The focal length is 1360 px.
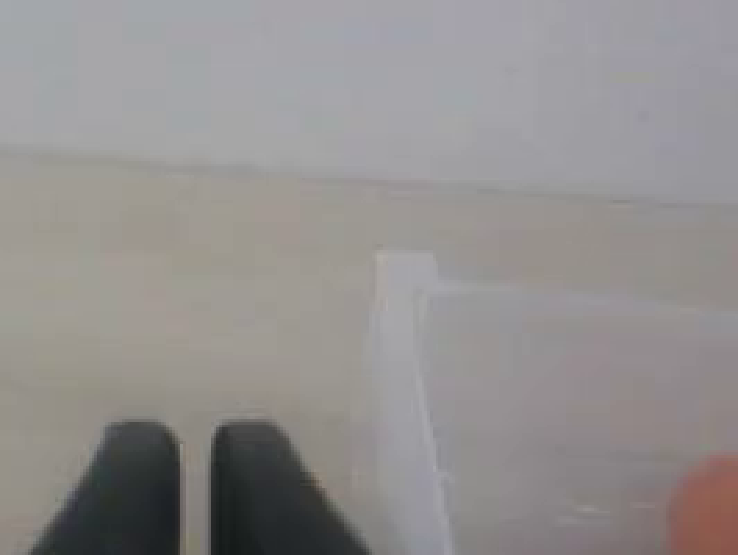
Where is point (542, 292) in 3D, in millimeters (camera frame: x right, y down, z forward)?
(70, 6, 572)

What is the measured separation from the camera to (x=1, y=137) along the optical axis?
66.3 cm

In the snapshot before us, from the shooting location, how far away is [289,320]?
547 millimetres

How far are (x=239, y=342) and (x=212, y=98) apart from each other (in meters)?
0.172

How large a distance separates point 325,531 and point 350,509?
1.175 ft

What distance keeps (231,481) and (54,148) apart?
1.917 ft

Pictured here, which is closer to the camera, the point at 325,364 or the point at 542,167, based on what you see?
the point at 325,364

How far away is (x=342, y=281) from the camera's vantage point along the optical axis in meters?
0.578

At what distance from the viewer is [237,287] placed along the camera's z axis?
0.565 meters

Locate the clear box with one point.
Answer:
[409,295]

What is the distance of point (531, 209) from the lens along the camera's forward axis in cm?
65.7

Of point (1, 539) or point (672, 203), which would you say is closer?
point (1, 539)

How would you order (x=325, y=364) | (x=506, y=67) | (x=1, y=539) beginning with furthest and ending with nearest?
(x=506, y=67), (x=325, y=364), (x=1, y=539)

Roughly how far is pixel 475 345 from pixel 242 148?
7.34 inches

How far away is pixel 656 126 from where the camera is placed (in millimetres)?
672

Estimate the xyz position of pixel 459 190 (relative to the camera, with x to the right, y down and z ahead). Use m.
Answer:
(0.043, -0.042, 0.669)

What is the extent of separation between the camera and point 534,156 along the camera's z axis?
67.8 centimetres

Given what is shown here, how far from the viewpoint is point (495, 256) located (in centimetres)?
61.2
